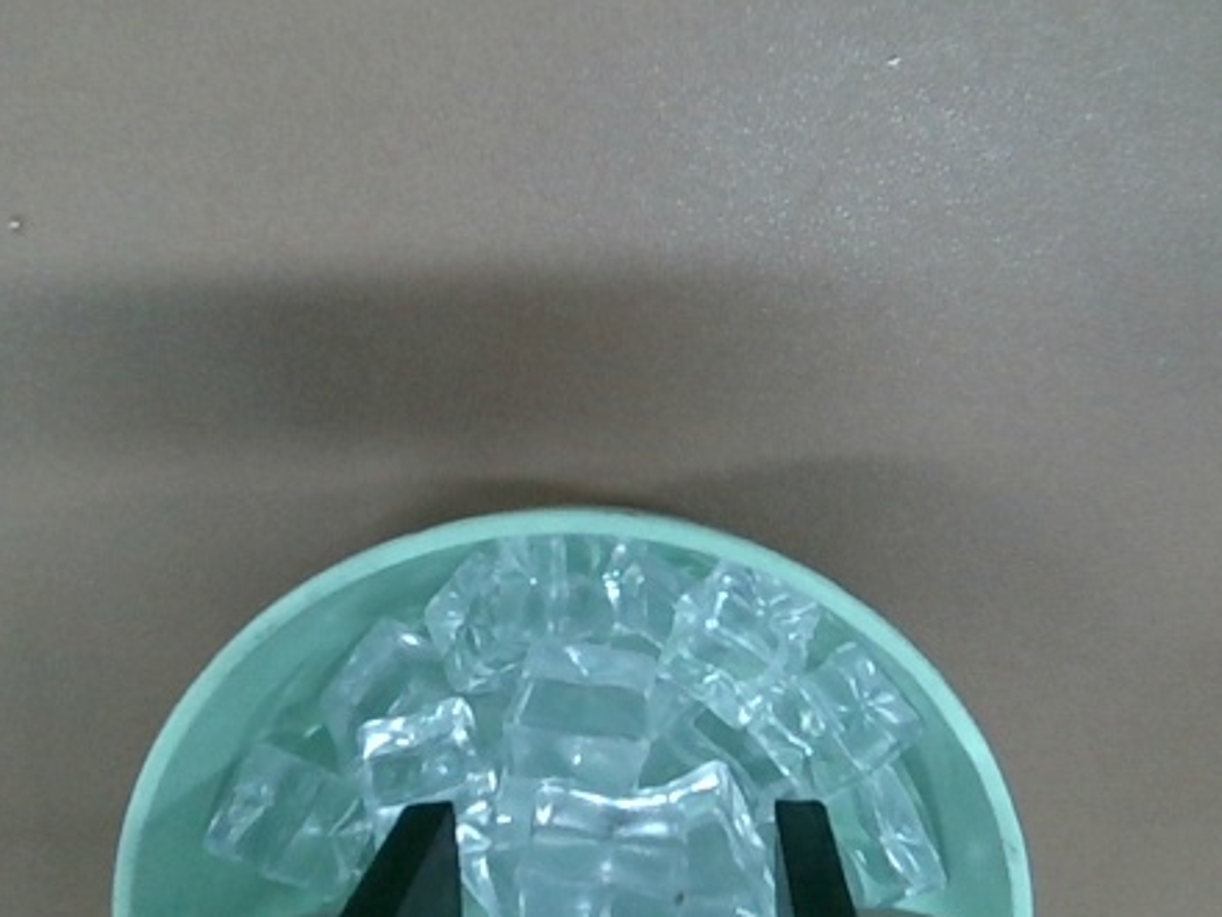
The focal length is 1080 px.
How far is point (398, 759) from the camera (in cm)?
17.7
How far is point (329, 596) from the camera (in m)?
0.153
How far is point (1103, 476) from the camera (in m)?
0.199
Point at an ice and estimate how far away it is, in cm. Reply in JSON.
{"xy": [293, 821], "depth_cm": 17.4}
